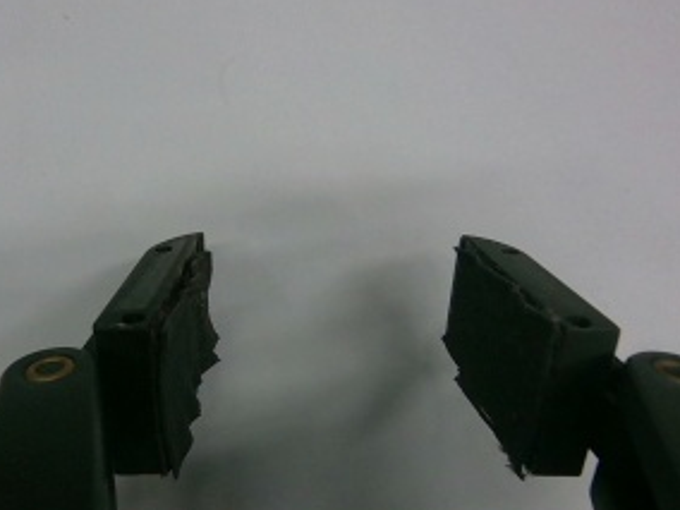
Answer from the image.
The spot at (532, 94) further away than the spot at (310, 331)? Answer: yes
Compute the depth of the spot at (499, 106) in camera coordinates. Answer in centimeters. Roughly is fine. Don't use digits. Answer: fifteen centimetres
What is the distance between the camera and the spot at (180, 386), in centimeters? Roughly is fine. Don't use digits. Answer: eight centimetres
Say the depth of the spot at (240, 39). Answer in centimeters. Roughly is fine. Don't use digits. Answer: fifteen centimetres
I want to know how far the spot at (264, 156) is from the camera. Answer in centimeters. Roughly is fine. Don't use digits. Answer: thirteen centimetres
